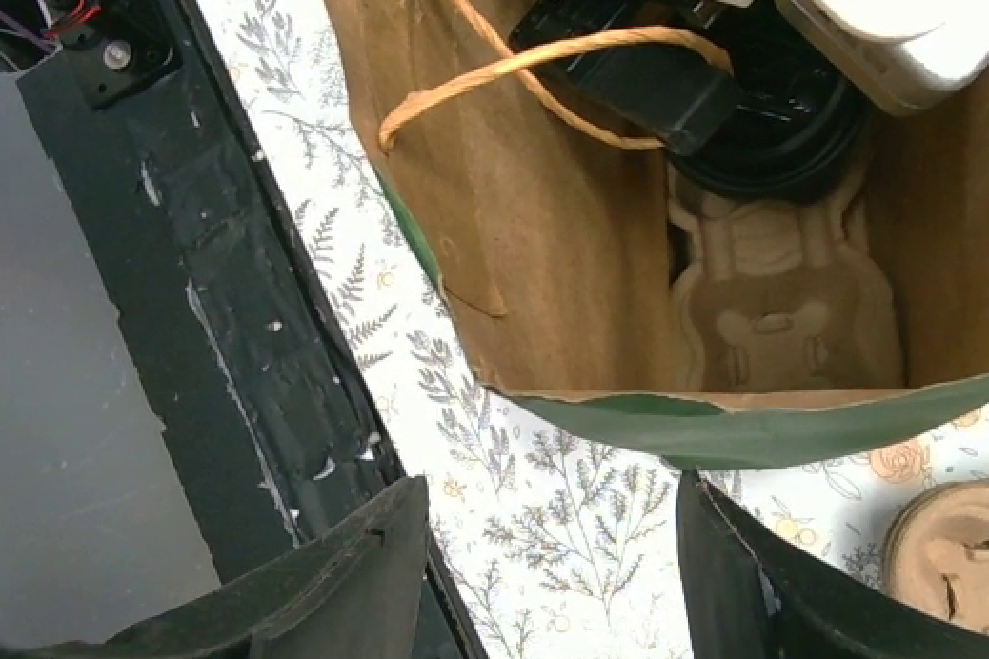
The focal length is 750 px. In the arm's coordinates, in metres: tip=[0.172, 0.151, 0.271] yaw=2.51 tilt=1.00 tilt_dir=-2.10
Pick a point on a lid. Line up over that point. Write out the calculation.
Lid: pixel (787, 134)
Going straight down, the gripper lands at: (639, 491)
Offset right in the picture ≈ 0.066 m
Offset up in the picture ≈ 0.134 m
Picture right, in the arm's axes = (cos(yaw), sin(yaw)) = (cos(2.51), sin(2.51)) = (-0.807, 0.590)
Picture up, in the arm's axes = (-sin(yaw), cos(yaw)) = (-0.590, -0.807)
Move = offset right × picture right + offset up × picture up = 0.066 × (-0.807, 0.590) + 0.134 × (-0.590, -0.807) = (-0.132, -0.069) m
Target = tip + move = (0.172, 0.151) + (-0.132, -0.069) = (0.040, 0.082) m
Length of the move = √((-0.132)² + (-0.069)²) = 0.149 m
Lined up before moving (within 0.02 m)? 0.149 ≥ 0.02, so no
